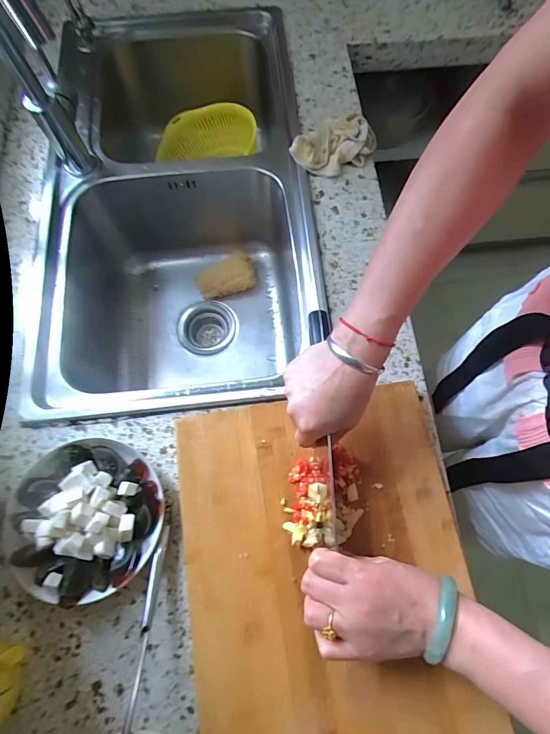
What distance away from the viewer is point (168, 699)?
39.0 centimetres

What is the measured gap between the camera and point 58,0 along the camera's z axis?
0.733 metres

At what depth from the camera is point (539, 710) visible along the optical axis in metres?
0.248

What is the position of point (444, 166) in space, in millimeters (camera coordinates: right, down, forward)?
(126, -149, 287)

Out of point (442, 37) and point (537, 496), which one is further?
point (442, 37)

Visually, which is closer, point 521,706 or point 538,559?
point 521,706

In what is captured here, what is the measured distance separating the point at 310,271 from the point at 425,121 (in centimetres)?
72.8

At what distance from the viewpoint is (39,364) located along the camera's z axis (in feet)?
1.692

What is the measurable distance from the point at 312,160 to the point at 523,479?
1.703 ft

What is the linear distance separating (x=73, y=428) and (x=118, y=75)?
67.1cm

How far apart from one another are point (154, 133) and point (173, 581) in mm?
863

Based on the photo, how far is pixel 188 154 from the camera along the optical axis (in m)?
0.865

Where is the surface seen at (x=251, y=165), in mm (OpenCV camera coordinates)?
(-37, -319, 620)

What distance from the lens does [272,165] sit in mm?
609

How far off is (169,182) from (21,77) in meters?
0.210

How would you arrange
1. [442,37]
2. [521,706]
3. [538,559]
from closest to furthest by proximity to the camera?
[521,706], [538,559], [442,37]

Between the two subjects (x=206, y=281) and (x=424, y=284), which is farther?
(x=206, y=281)

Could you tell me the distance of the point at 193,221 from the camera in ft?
2.374

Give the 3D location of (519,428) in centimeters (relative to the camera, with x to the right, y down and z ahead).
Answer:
(23.8, 6.0, 36.8)

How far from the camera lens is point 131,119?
2.676 feet

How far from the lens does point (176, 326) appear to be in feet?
2.515

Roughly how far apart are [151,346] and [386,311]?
1.759ft

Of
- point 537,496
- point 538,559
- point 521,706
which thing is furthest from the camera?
point 538,559
